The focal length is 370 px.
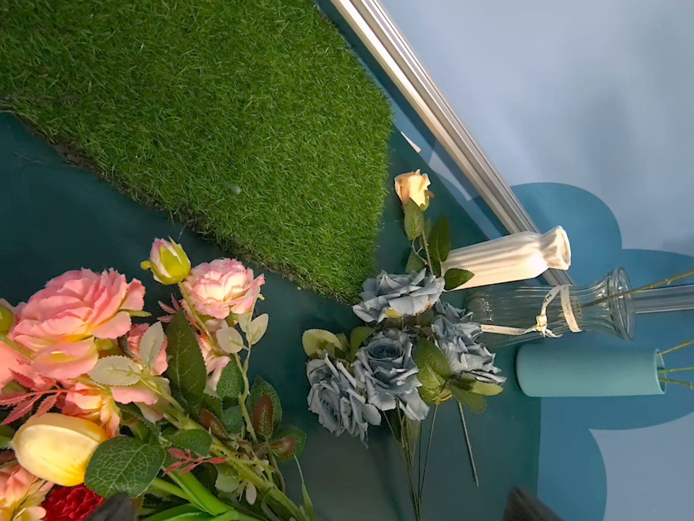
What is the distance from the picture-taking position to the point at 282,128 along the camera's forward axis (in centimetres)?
39.6

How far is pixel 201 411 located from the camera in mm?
250

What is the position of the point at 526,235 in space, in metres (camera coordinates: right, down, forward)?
(0.231, -0.027, 0.500)

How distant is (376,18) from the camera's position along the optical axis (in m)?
0.438

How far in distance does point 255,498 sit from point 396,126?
47.3 centimetres

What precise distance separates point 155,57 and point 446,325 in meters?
0.367

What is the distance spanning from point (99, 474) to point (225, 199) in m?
0.222

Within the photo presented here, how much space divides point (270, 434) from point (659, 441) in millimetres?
769

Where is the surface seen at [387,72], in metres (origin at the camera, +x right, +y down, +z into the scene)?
(0.048, -0.218, 0.480)

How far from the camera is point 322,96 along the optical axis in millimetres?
446

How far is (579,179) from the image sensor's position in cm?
62.2

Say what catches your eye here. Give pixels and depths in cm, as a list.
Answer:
- pink flowers (72, 317): 17.9 cm

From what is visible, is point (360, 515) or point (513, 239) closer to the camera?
point (360, 515)

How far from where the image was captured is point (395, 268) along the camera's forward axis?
1.686ft

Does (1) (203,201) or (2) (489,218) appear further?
(2) (489,218)

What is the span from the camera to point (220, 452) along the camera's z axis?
0.265 m

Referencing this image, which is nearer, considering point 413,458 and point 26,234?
point 26,234

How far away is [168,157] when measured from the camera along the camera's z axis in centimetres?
30.7
